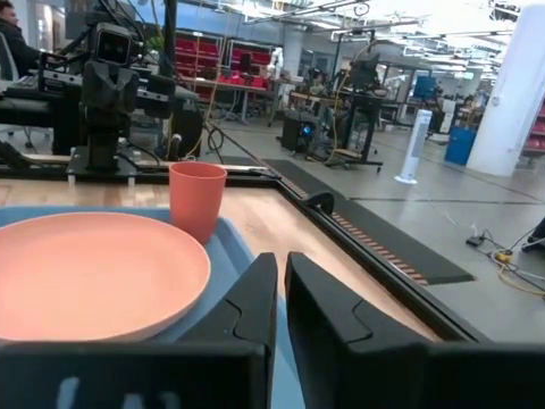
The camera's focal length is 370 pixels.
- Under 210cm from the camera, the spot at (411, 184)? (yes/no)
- no
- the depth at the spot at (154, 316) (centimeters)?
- 33.3cm
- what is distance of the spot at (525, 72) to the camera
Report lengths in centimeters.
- 420.1cm
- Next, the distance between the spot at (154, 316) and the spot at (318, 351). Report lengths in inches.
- 11.5in
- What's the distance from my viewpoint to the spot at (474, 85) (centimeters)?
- 516.8cm
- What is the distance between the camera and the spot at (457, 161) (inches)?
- 202.3in
